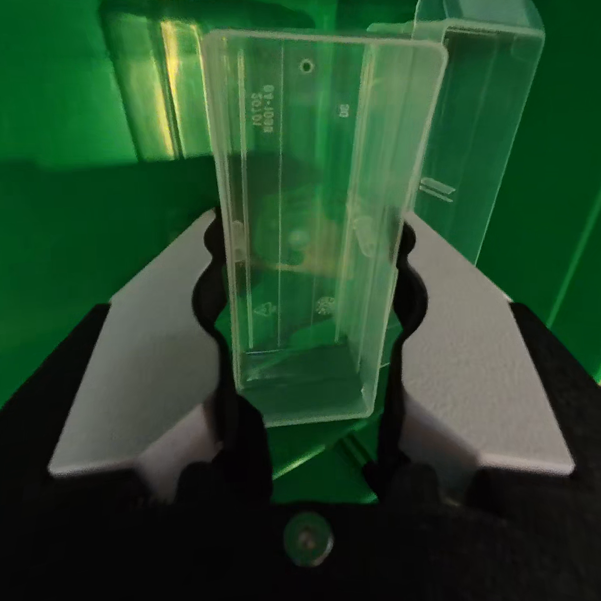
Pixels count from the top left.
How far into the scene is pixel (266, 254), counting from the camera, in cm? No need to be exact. 13 cm.
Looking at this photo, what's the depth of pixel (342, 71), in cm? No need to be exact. 10 cm.
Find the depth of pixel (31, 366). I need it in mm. 149 mm.
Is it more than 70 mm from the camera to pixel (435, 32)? Yep.
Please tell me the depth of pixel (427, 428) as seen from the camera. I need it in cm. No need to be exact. 7 cm.
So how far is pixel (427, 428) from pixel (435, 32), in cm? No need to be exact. 11 cm.
